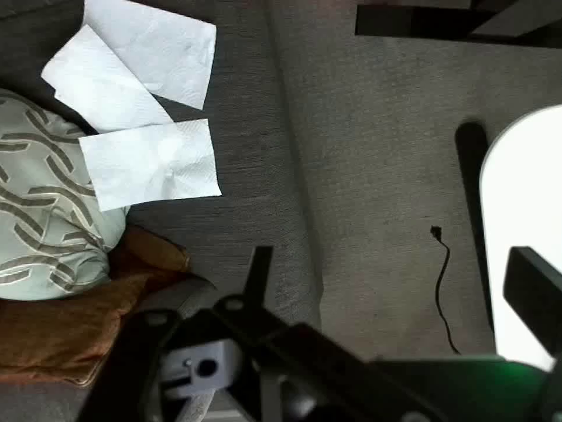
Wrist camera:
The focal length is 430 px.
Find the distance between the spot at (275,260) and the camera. 91.1 cm
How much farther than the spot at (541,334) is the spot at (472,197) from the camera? 107.2 cm
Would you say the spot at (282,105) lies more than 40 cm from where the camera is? yes
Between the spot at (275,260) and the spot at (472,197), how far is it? 65.0 cm
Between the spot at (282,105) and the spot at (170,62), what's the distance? 23.8 cm
